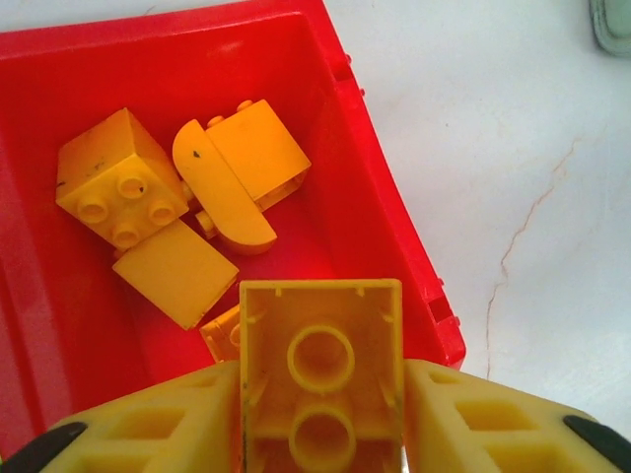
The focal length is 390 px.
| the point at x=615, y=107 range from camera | 0.269 m |
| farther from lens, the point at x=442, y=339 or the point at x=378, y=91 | the point at x=378, y=91 |
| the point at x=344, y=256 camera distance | 0.180 m |
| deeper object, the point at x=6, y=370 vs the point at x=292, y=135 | the point at x=292, y=135 |
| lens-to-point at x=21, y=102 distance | 0.124 m |
